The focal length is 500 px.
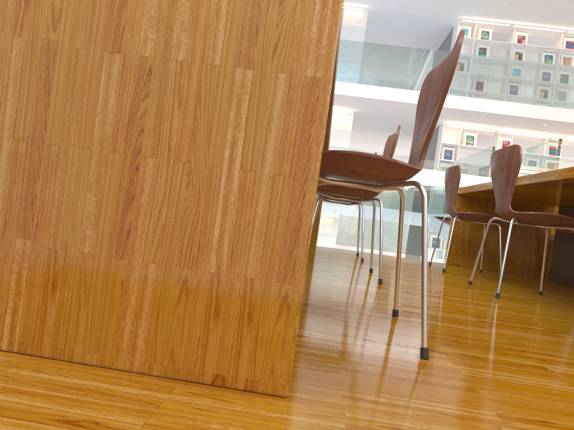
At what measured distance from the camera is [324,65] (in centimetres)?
70

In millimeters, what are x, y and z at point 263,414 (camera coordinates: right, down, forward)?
(-30, 256, 638)

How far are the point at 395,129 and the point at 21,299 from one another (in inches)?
431

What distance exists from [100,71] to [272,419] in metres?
0.54

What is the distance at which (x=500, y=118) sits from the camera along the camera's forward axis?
28.5 feet

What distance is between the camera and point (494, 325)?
1515 millimetres

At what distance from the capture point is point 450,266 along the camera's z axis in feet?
12.4

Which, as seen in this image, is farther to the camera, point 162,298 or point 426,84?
point 426,84

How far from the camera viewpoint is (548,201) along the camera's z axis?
3.43m

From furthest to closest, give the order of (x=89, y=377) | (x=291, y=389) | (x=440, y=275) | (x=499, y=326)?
(x=440, y=275), (x=499, y=326), (x=291, y=389), (x=89, y=377)

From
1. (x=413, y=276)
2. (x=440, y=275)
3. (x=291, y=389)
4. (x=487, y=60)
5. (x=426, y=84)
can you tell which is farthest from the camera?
(x=487, y=60)

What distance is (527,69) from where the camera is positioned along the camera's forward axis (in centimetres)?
846

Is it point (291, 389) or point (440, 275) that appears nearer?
point (291, 389)

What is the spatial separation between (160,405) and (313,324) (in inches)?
23.8

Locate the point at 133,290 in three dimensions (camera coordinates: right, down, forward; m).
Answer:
(-0.22, 0.11, 0.72)

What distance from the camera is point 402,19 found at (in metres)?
10.0

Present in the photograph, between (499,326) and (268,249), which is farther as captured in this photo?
(499,326)

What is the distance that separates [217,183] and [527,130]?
9946 millimetres

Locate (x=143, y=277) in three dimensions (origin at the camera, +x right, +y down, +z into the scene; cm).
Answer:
(-21, 9, 72)

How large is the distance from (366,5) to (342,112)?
2.10 m

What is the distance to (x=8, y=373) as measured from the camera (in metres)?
0.65

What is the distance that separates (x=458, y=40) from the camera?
1023mm

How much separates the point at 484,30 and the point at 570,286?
7.72m
